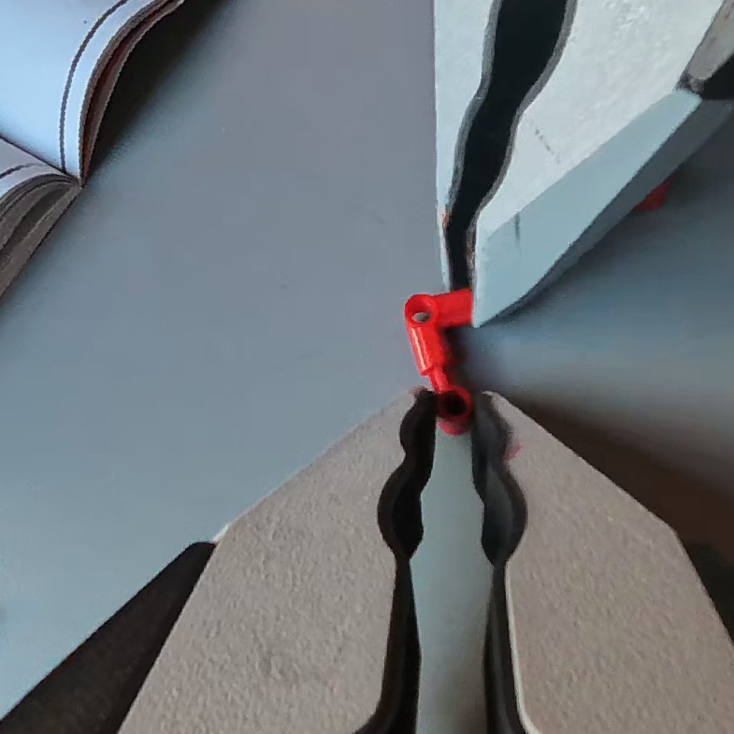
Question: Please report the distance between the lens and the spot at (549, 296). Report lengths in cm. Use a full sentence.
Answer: The spot at (549, 296) is at a depth of 16 cm.

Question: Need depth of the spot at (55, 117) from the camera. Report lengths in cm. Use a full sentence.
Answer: From the viewpoint of this photo, the spot at (55, 117) is 20 cm away.

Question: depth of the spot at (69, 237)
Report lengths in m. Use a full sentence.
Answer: In this image, the depth of the spot at (69, 237) is roughly 0.20 m.

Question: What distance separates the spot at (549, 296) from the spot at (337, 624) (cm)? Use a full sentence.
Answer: The spot at (337, 624) lies at a distance from the spot at (549, 296) of about 10 cm.

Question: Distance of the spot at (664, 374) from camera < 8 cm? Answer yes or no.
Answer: No

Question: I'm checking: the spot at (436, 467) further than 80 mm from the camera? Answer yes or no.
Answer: Yes

